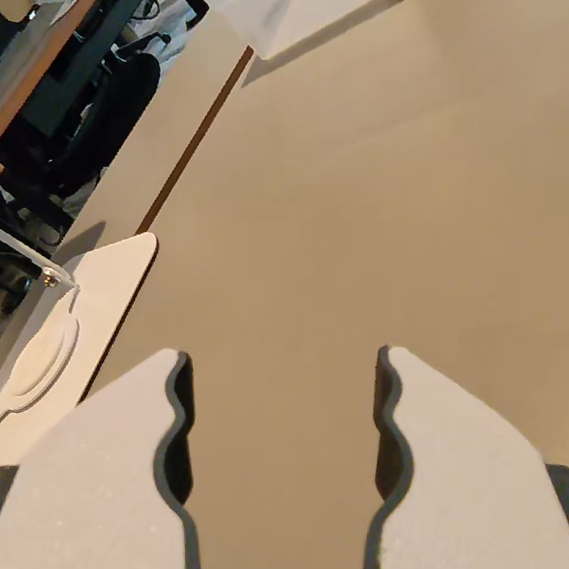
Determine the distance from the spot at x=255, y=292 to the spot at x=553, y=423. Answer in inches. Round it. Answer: 7 in
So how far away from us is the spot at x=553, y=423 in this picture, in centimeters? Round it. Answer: 17 cm
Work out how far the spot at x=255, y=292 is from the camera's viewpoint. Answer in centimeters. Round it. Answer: 33 cm
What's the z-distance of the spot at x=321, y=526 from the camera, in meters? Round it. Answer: 0.20 m
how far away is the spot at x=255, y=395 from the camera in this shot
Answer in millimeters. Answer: 272 mm
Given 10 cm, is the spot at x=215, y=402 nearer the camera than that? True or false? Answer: false
